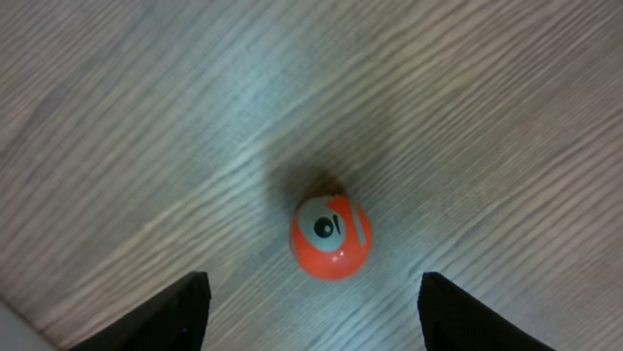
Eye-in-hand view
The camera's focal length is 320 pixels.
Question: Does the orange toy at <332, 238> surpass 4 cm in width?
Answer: yes

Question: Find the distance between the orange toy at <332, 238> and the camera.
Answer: 19.8 cm

